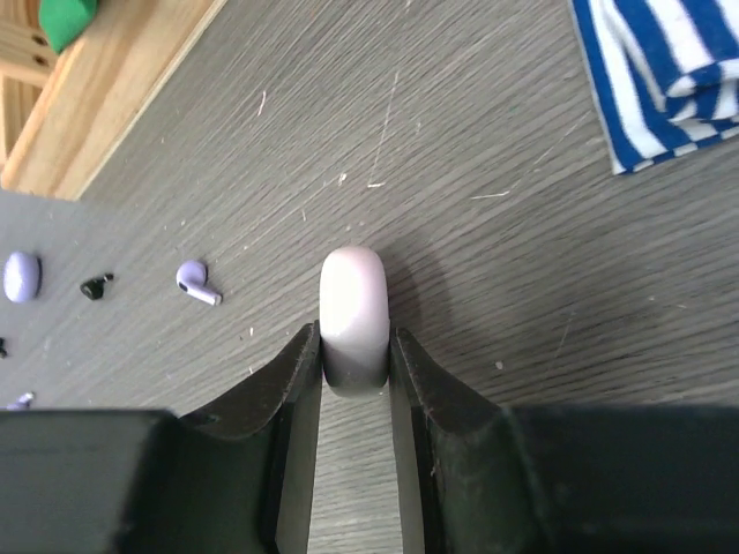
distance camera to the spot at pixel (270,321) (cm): 21
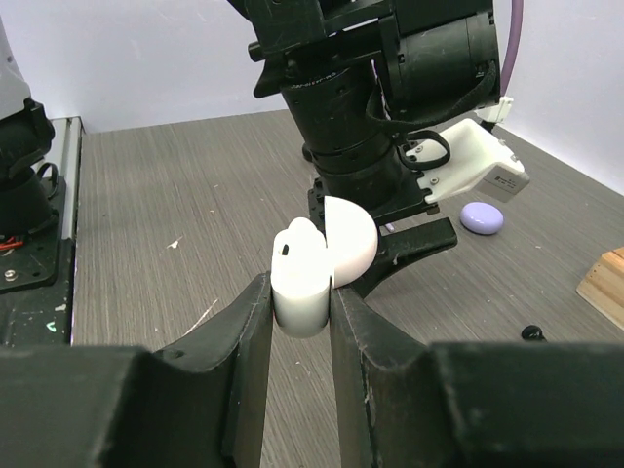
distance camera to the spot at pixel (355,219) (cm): 14
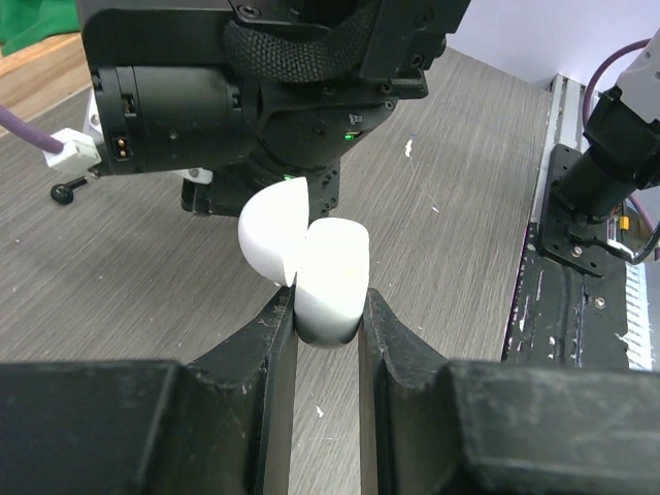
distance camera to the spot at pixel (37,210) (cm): 32
